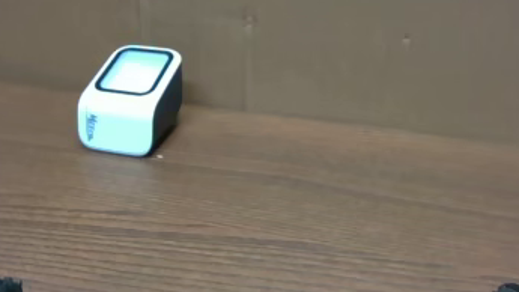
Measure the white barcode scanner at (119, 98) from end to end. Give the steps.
Physical size ~ 10.9 cm
Edge pixels: (82, 95), (179, 105)
Size in pixels = sqrt((179 - 82)**2 + (105 - 95)**2) = 98 px
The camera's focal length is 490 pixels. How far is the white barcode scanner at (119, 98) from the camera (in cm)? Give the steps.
Distance from the camera = focal length * physical size / size in pixels = 490 * 10.9 / 98 = 54.5 cm
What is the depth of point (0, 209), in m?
0.437
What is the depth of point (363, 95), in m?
0.611
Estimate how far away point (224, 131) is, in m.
0.597
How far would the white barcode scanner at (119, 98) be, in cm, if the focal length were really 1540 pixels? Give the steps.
Distance from the camera = focal length * physical size / size in pixels = 1540 * 10.9 / 98 = 171.3 cm
